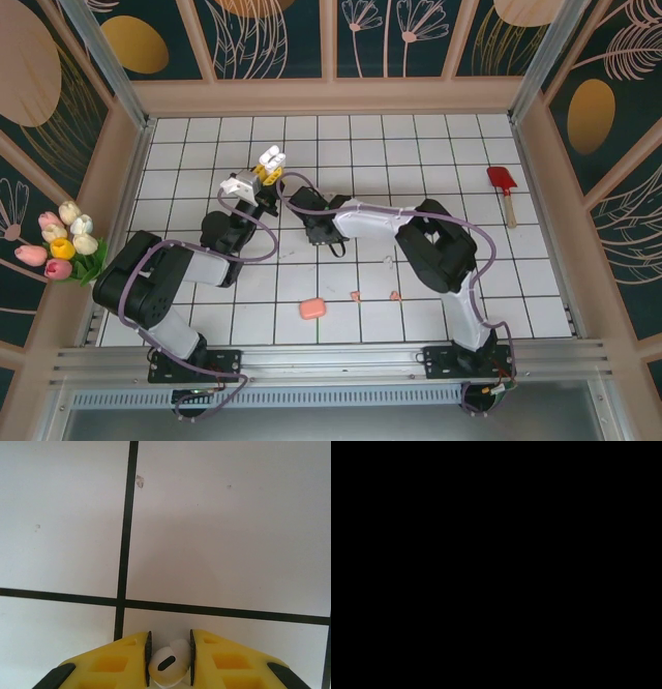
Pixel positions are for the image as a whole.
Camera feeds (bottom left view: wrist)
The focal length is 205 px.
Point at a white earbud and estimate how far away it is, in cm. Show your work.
Position in the image: (166, 666)
Edge pixels: (159, 650), (184, 675)
Span in the image = sqrt((184 - 159)**2 + (675 - 650)**2) = 35 px
True span ~ 1.4 cm
Distance from the camera = focal length * true span / span in the image = 205 * 1.4 / 35 = 8.2 cm
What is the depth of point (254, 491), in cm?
9.2
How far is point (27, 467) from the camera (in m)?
0.092
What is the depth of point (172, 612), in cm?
9.5
